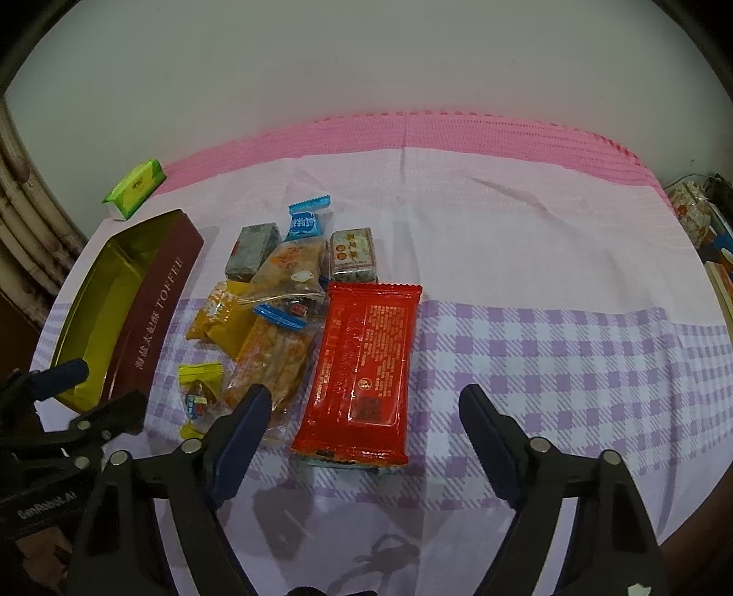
Depth-wise, of the spot at pixel 533,205 and the spot at pixel 478,506, the nearer is the spot at pixel 478,506.
Measured in 3D, the distance from the spot at pixel 478,506 to the spot at pixel 378,541 is 6.0cm.
The estimated depth of the spot at pixel 530,117 from the camera is 34.2cm.
The distance between the camera and the spot at pixel 154,400 comes out to 18.3cm.
Seen from the camera, the spot at pixel 473,200 lies further off than the spot at pixel 380,374 by about 10.3cm.
The vector from the spot at pixel 533,205 to the spot at pixel 473,200 has a length of 6.7cm.
